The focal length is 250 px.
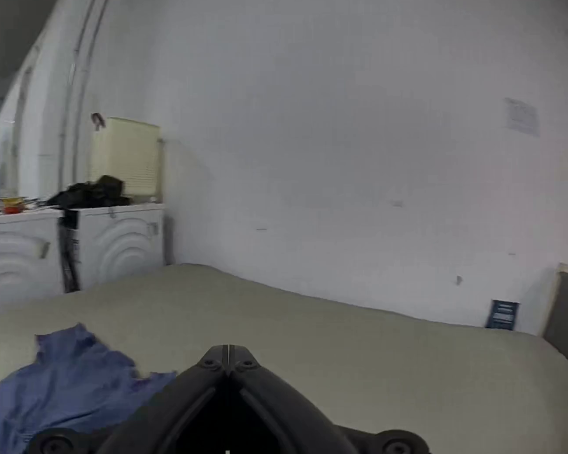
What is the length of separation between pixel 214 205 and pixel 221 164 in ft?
0.75

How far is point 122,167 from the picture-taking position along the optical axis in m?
1.14

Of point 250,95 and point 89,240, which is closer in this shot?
point 89,240

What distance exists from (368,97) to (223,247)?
107.7cm

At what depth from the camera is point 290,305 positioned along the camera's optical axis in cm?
97.2

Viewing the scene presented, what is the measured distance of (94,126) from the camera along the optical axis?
1.08 metres

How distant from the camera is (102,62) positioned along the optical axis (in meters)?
1.38

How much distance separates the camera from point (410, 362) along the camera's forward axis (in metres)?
0.63

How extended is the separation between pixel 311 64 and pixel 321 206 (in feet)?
2.39

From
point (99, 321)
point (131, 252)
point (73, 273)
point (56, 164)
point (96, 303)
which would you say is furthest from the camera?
point (56, 164)

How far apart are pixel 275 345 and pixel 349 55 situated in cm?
129.0

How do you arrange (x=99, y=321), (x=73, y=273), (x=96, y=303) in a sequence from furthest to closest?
(x=73, y=273) > (x=96, y=303) > (x=99, y=321)

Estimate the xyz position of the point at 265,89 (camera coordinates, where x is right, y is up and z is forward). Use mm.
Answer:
(-68, 724, 1191)

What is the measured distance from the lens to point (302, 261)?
47.30 inches

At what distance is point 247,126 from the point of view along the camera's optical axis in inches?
48.99

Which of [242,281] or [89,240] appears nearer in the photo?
[89,240]

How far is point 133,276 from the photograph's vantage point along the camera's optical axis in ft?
3.27

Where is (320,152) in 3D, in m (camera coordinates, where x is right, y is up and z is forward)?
(0.180, 0.344, 1.134)

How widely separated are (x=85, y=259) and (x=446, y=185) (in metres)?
1.63

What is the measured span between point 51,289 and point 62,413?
27.79 inches

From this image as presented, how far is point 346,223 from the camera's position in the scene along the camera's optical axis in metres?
1.12

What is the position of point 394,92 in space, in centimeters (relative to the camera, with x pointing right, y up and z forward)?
(53.4, 61.1, 99.1)

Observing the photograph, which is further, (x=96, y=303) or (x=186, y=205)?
(x=186, y=205)
